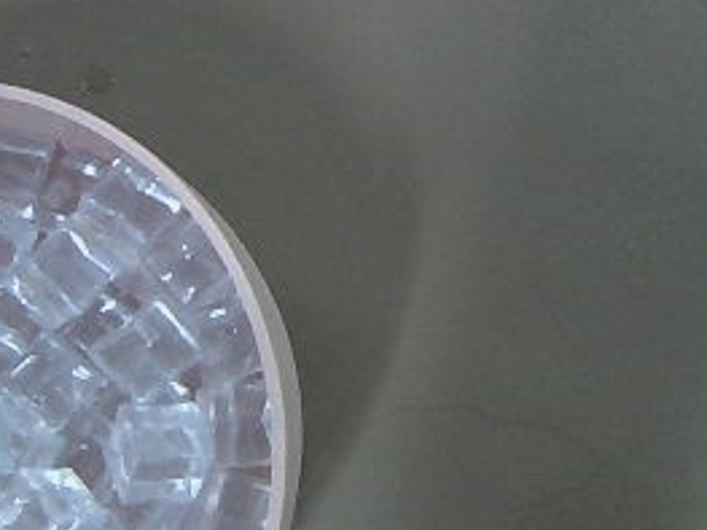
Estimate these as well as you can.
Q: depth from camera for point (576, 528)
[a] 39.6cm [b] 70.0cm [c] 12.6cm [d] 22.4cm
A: [a]
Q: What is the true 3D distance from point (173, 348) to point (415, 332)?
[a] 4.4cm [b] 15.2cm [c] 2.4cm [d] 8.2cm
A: [d]
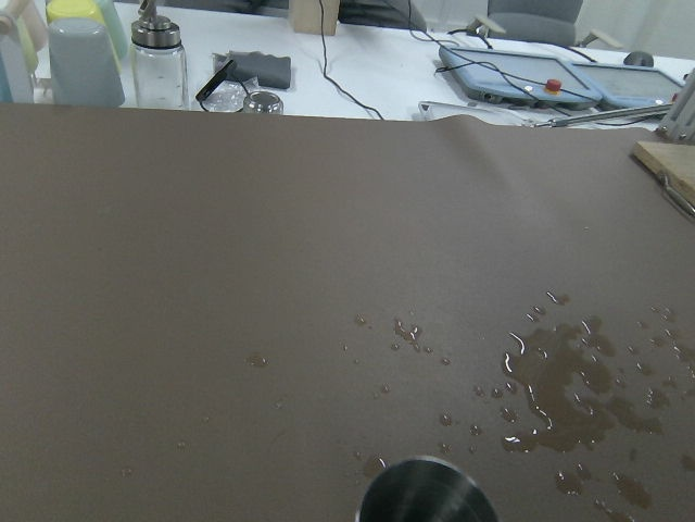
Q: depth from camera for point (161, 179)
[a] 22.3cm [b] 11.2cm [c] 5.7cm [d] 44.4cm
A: [d]
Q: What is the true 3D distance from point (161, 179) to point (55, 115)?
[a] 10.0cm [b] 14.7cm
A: [b]
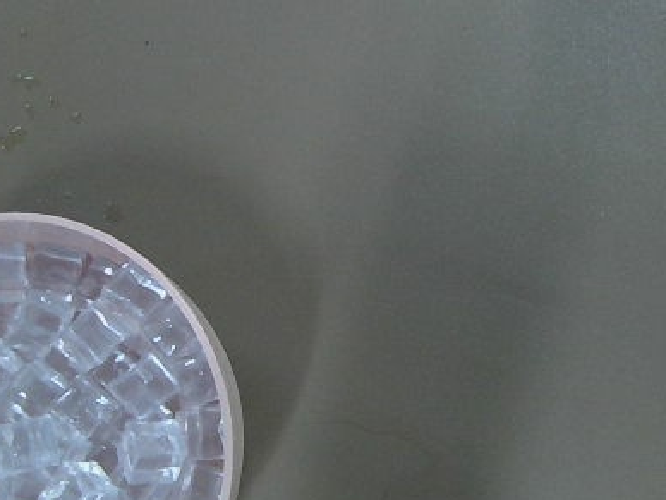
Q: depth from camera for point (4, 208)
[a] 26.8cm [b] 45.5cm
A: [b]
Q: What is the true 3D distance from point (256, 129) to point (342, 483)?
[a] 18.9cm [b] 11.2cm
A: [a]
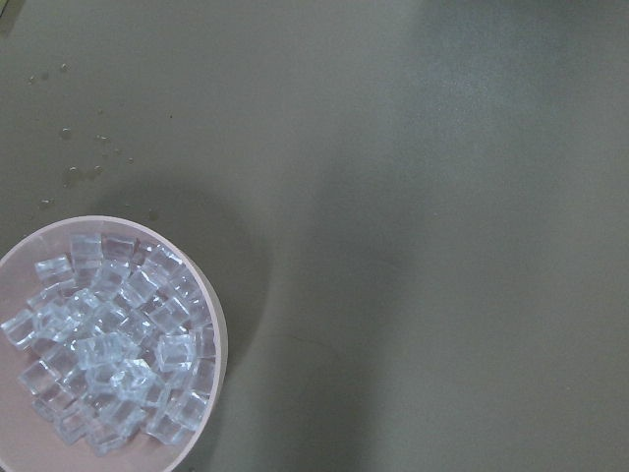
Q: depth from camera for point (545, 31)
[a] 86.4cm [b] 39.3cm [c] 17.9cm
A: [b]
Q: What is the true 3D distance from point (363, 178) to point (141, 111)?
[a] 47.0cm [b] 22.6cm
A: [b]
